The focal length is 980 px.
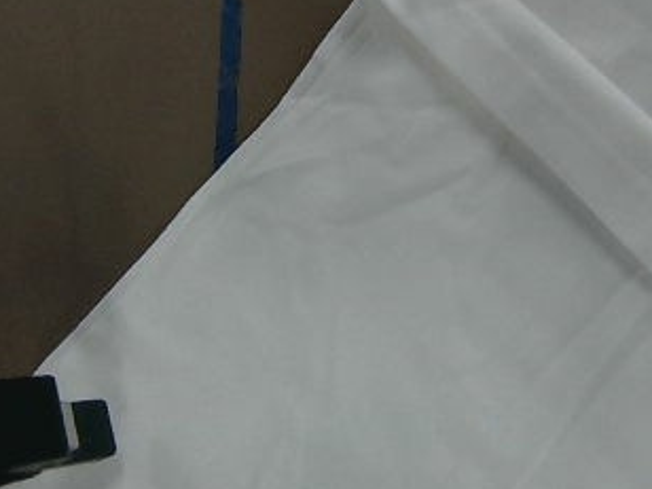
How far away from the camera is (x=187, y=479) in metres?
0.406

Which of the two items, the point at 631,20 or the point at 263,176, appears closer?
the point at 631,20

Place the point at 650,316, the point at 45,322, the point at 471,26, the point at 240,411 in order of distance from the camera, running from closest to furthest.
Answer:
the point at 650,316
the point at 471,26
the point at 240,411
the point at 45,322

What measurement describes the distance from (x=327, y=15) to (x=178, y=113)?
0.076m

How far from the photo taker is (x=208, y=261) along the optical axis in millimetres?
408

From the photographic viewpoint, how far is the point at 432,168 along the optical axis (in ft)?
1.226

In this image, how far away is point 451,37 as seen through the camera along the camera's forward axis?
372 mm

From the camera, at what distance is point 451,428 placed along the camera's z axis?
36.7 cm

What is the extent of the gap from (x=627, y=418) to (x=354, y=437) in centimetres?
10.3

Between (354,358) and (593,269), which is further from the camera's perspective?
(354,358)

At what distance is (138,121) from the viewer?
1.396 ft

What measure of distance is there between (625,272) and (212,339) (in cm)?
16.6

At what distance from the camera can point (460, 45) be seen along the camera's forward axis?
0.371m

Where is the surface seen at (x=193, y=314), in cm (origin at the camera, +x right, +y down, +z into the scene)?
(-5.3, 2.8, 40.9)

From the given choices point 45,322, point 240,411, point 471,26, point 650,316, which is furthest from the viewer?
point 45,322

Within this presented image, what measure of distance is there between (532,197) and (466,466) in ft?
0.332

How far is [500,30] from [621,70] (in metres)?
0.049

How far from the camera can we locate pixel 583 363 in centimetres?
34.9

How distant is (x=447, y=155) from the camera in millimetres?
372

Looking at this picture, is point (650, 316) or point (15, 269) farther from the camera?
point (15, 269)

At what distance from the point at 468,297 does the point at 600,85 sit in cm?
9.3

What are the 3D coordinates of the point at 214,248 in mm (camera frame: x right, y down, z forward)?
(-45, 1, 407)

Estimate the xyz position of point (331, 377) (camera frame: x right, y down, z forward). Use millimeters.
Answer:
(3, 51, 387)
